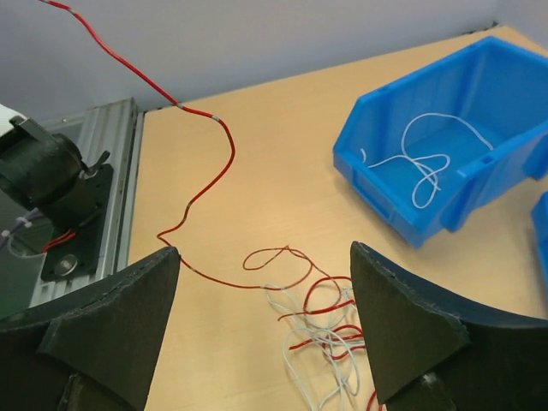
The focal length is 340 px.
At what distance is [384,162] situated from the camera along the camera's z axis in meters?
0.451

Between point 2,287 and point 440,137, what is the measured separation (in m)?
0.611

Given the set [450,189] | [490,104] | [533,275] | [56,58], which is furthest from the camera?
[56,58]

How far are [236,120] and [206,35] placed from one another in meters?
0.174

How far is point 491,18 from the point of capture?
26.22 inches

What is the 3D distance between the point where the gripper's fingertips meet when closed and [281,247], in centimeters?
25.3

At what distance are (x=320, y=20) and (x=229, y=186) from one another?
0.370 metres

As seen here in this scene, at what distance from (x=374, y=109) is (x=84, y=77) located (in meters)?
0.538

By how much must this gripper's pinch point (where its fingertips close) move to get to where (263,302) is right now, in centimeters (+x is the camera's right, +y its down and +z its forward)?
(-0.8, 8.2, 21.2)

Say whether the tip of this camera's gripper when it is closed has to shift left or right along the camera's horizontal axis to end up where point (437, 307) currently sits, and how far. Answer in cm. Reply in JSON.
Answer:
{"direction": "right", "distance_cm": 4.3}

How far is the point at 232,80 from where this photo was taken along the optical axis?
0.669 metres

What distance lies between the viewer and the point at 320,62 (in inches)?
26.45

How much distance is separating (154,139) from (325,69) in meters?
0.333

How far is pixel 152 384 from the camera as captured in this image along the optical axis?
1.074 feet

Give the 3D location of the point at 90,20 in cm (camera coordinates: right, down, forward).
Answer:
(-30.5, -30.9, 55.0)

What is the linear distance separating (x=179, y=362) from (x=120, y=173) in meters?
0.307

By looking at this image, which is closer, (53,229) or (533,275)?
(533,275)

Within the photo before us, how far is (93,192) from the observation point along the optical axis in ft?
1.623

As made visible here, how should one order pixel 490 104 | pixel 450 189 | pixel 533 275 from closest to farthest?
pixel 450 189
pixel 533 275
pixel 490 104

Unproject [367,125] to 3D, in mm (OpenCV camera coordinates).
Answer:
(107, -96, 393)

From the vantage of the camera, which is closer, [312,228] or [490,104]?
[312,228]

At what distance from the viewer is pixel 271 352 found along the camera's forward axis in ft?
1.078

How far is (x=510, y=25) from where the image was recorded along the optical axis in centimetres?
63.9

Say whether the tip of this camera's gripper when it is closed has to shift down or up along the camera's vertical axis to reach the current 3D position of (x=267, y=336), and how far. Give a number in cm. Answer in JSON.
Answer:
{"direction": "down", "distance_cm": 11.0}

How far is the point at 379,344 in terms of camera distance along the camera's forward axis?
4.24 inches

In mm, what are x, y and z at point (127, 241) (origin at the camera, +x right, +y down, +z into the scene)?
(-195, 43, 442)

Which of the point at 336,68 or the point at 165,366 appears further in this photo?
the point at 336,68
